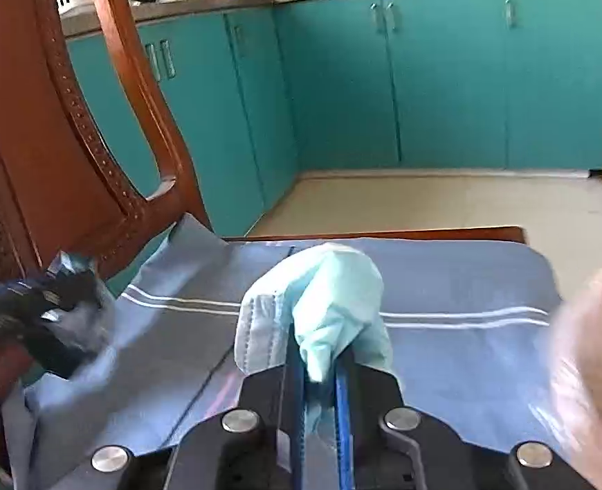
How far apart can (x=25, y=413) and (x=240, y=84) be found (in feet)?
3.947

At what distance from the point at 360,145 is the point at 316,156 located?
19.6 cm

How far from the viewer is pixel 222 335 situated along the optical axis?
38.6 centimetres

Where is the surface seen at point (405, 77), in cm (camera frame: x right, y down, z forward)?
(37.6, -60.7, 144.0)

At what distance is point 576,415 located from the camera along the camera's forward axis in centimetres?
17.4

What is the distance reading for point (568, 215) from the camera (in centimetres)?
120.9

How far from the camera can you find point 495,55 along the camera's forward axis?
1.281 meters

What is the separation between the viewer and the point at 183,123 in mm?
1049

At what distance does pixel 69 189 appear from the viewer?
36.5 cm

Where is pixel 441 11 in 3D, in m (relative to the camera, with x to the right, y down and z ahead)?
(0.482, -0.808, 1.263)

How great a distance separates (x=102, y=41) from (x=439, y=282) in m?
0.793

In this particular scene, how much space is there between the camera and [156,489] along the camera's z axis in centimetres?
6.4

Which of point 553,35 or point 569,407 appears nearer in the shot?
point 569,407

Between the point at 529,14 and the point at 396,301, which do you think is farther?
the point at 529,14

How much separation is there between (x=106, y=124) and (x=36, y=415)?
66.2cm

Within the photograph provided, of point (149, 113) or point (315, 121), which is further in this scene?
point (315, 121)

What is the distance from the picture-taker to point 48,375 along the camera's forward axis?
1.179ft

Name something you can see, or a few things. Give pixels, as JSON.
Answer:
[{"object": "pale blue face mask", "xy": [328, 307]}]
